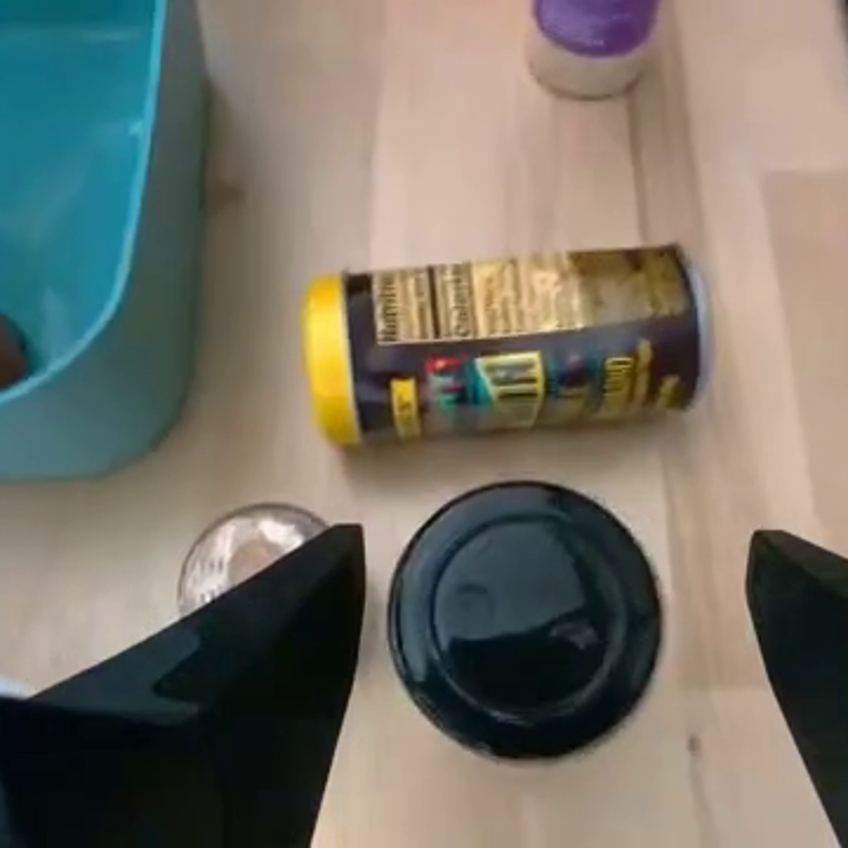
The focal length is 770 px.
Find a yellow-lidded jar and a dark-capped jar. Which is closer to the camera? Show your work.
Yellow-lidded jar: pixel (505, 347), depth ≈ 20.2 cm
Dark-capped jar: pixel (528, 618), depth ≈ 12.0 cm
Comparison: 12.0 < 20.2
Closer: dark-capped jar
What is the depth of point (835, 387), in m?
0.253
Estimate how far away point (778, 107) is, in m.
0.296
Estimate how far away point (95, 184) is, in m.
0.270
